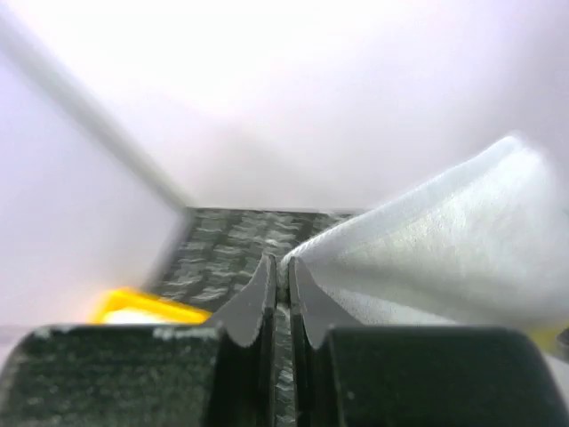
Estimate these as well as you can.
Q1. What distance is the spot at pixel <106, 96> from the camera at in centimetres? No need to be exact. Spell it out.
A1. eighty-three centimetres

Q2. the spot at pixel <447, 228> further than 13 centimetres from cam
A2. yep

Q3. Range to the spot at pixel <37, 174> in centimetres? No need to be exact. Spell it out.
A3. seventy-nine centimetres

Q4. For this image, is the camera closer to the spot at pixel <511, 18> or not, when compared with the spot at pixel <22, 295>?
A4. yep

Q5. Would you say the spot at pixel <352, 299> is behind the spot at pixel <172, 293>, depth-wise, from the camera's view?
A5. nope

